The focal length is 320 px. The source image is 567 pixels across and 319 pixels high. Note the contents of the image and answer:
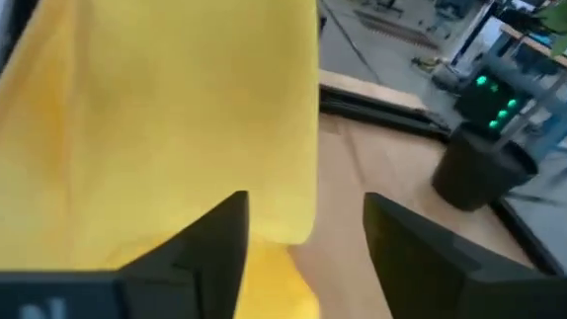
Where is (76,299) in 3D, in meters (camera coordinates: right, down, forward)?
(-0.024, 0.017, 0.038)

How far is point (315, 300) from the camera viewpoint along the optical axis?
0.291m

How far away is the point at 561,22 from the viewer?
361mm

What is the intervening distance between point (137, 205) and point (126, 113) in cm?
6.1

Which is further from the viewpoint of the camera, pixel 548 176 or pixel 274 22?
pixel 548 176

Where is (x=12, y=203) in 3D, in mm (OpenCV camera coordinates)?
(-171, 28, 199)

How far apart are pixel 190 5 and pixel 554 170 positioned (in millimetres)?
3765

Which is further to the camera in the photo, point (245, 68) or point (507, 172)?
point (507, 172)

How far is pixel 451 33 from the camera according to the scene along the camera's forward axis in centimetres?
412.2

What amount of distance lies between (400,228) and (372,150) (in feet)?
1.493

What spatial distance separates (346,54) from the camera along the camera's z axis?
3.229 m

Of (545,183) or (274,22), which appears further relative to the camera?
(545,183)

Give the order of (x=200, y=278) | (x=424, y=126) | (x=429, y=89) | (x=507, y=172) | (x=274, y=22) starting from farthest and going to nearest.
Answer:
(x=429, y=89) > (x=424, y=126) > (x=507, y=172) > (x=274, y=22) > (x=200, y=278)

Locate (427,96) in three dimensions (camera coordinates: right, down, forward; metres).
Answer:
(1.415, -0.623, 3.158)

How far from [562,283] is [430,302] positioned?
0.035 metres

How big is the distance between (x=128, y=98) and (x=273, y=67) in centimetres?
8.1

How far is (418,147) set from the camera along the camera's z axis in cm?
58.0

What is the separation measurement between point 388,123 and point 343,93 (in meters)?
0.101

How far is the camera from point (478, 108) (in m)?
3.070

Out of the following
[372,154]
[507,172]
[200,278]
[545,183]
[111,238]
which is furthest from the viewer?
[545,183]

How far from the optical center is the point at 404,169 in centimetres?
51.0

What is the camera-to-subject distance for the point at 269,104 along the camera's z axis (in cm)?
18.3

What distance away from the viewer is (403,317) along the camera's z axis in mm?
85
